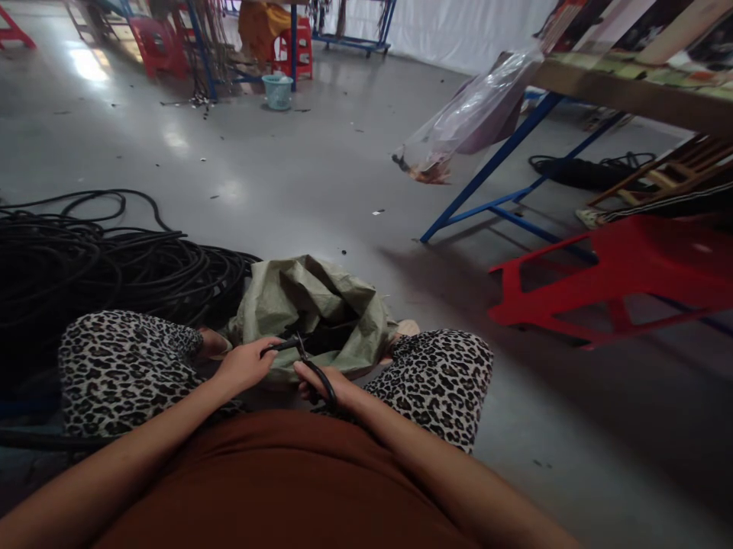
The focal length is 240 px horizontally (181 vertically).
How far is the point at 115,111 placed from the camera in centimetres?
145.2

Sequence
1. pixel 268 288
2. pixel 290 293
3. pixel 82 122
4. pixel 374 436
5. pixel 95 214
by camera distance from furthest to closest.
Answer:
pixel 82 122 → pixel 95 214 → pixel 290 293 → pixel 268 288 → pixel 374 436

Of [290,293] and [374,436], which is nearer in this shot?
[374,436]

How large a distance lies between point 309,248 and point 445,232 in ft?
2.323

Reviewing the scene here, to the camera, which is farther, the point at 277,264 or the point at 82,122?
the point at 82,122

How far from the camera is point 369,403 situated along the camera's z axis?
34.5 centimetres

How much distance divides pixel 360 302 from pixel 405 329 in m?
0.283

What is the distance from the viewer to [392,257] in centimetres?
118.0

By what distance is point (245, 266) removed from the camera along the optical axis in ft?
2.810

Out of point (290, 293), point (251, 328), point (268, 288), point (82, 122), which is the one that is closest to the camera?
point (251, 328)

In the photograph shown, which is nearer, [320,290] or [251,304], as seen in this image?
[251,304]

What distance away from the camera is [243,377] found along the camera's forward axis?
0.307 metres

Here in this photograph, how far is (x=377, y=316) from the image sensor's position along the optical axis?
648 mm

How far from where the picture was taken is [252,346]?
0.351 meters

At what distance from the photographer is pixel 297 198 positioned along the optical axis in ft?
4.378

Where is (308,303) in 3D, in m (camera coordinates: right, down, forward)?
(-0.186, 0.121, 0.740)

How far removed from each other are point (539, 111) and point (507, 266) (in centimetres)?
70.5

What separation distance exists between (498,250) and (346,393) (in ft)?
4.376

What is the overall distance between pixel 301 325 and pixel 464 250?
3.229ft

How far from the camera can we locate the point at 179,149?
1.361 meters

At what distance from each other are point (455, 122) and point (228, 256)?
902 millimetres

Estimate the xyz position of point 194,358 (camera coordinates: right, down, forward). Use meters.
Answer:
(-0.381, 0.249, 0.473)

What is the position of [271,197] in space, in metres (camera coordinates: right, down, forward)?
(-0.546, -0.586, 1.293)
